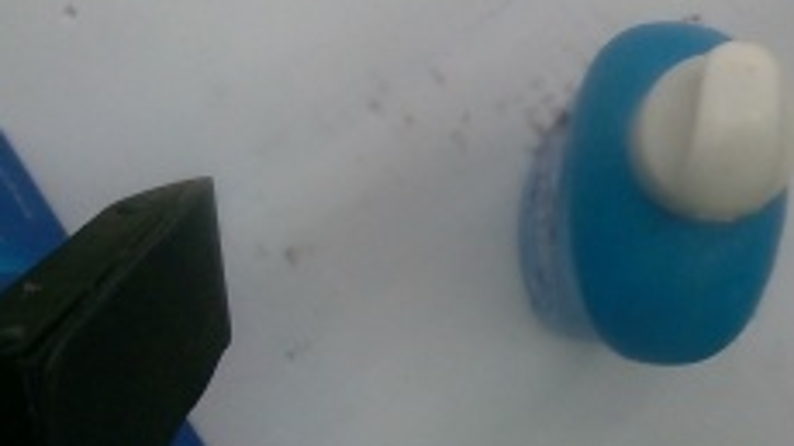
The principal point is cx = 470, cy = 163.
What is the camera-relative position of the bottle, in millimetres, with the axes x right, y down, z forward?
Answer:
(39, 7, 157)
